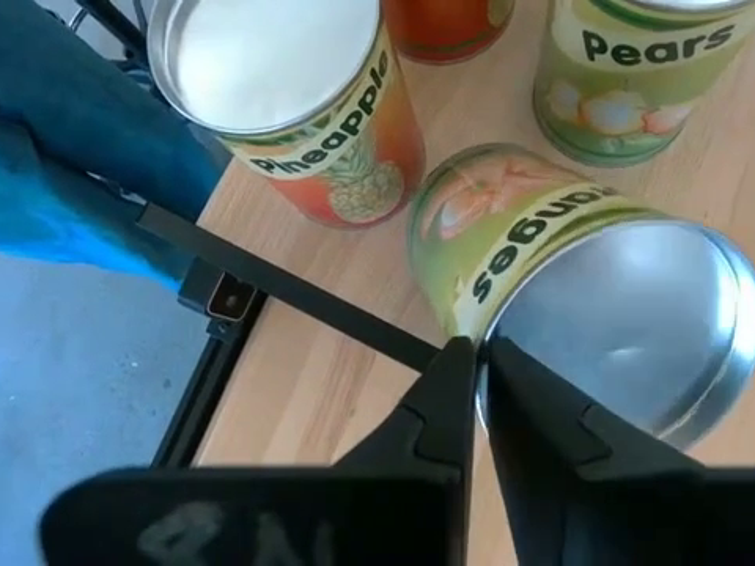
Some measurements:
<question>Is my end effector aligned on the tipped green can located at (584, 269) inside 5 cm? (yes/no)</question>
<answer>yes</answer>
<question>fingertips to the tipped green can located at (584, 269), forward component along the tool axis only in cm? Number only.</question>
<answer>1.5</answer>
